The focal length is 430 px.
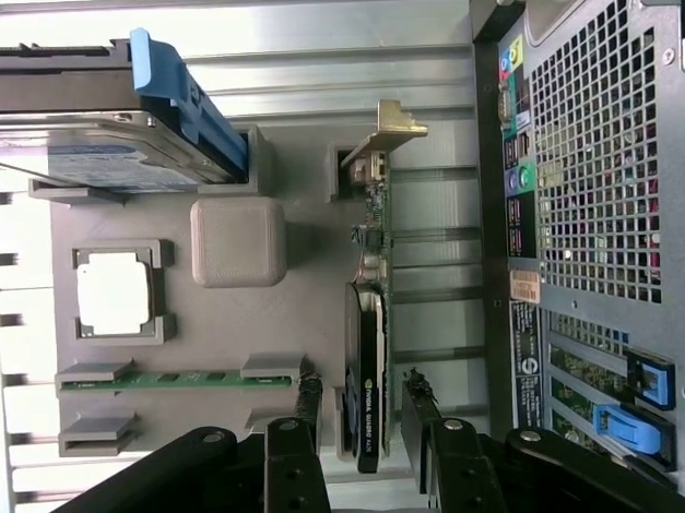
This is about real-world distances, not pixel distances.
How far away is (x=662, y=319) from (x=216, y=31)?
286 mm

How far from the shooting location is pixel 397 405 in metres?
0.283

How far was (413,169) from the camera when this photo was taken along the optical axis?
0.281 metres

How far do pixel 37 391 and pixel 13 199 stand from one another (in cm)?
12.8

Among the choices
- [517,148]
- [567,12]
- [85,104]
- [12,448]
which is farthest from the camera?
[12,448]

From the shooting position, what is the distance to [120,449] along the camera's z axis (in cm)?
25.7

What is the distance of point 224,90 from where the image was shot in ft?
0.917

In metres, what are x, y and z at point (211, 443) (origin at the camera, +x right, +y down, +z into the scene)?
(-0.029, 0.041, 0.094)

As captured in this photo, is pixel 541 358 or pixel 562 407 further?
pixel 541 358

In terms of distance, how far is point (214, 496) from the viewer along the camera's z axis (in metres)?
0.090

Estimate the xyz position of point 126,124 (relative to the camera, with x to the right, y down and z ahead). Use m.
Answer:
(-0.068, -0.041, 0.135)

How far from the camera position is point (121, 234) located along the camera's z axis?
0.273 m

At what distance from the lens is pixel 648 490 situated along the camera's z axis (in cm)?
7.8

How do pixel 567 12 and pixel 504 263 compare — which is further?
pixel 504 263

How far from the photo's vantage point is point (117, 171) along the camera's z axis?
0.202 metres

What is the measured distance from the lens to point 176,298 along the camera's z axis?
27.6 cm

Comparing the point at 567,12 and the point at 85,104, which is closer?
the point at 85,104

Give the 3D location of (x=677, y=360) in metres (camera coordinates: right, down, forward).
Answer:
(0.107, 0.033, 0.134)

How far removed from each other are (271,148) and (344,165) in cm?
6.5

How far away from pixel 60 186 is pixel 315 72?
0.165 m

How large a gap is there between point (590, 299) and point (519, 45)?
0.144 meters

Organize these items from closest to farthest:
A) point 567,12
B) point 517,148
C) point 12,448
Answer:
point 567,12 → point 517,148 → point 12,448

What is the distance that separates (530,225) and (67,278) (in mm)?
283
